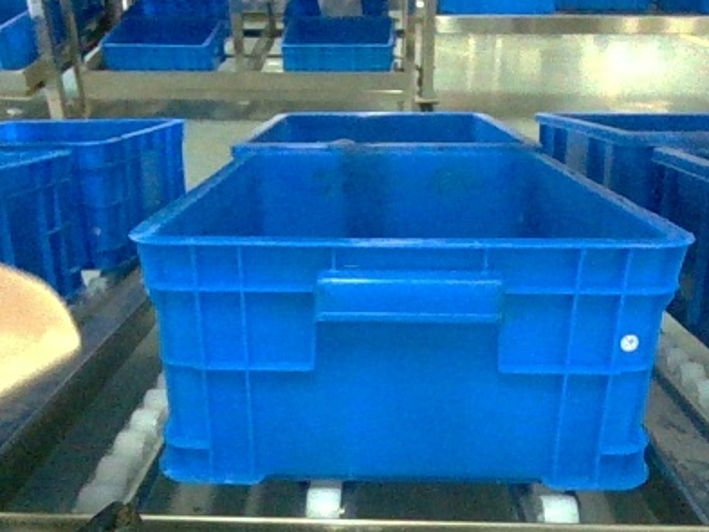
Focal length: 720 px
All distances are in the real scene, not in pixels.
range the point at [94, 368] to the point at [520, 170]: 48.7 cm
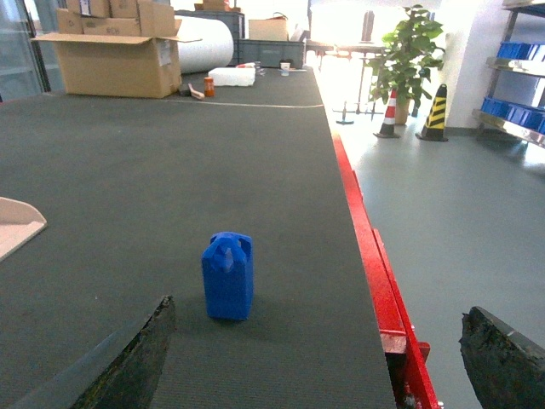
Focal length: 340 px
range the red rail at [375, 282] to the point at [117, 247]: 36.0 cm
